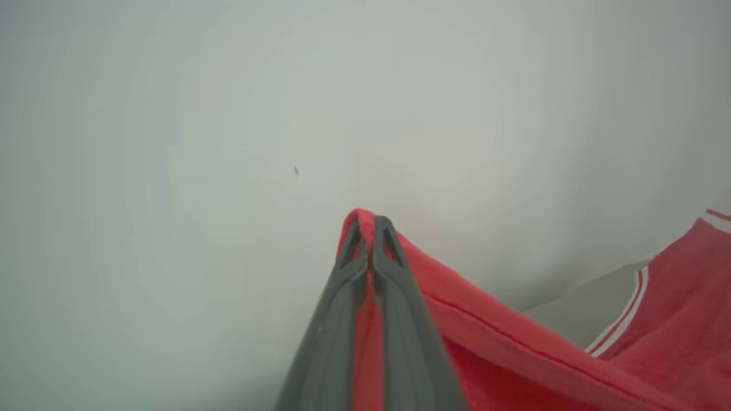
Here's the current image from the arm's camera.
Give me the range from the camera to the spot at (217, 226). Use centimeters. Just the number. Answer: 31.0
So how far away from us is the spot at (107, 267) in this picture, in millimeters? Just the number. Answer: 280
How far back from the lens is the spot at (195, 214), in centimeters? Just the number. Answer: 29.8
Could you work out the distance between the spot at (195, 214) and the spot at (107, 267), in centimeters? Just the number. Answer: 10.6
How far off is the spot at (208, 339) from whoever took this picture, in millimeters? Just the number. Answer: 349
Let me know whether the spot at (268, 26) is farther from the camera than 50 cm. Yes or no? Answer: no
